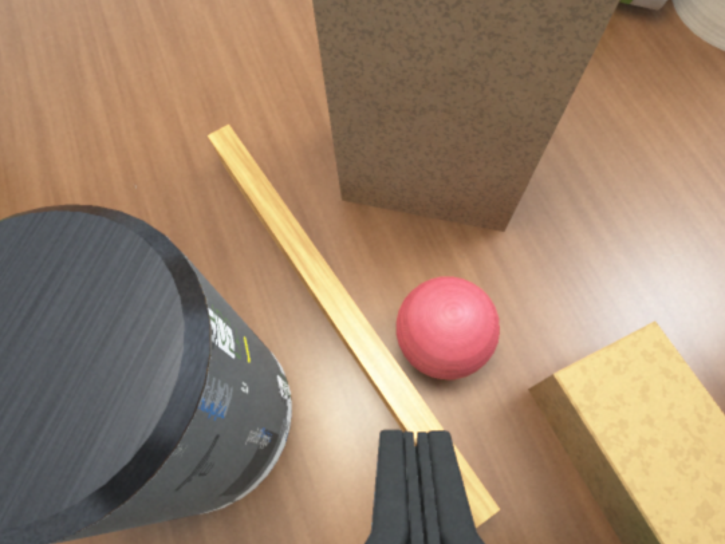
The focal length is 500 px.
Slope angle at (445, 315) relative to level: 9°
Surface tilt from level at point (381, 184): 90°
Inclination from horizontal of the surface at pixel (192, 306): 45°
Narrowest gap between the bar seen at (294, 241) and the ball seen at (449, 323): 4 mm
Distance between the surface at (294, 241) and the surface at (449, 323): 75 mm
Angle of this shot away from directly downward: 23°
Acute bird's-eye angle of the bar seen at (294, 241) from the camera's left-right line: 56°
